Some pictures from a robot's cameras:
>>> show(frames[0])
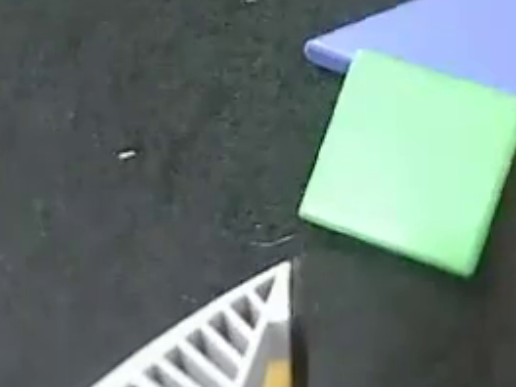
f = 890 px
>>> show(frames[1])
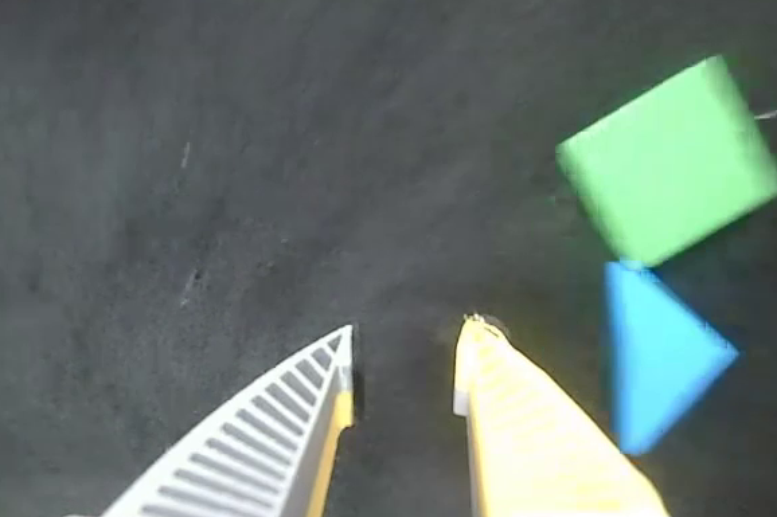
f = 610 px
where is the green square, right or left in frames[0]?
right
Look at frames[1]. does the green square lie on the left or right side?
right
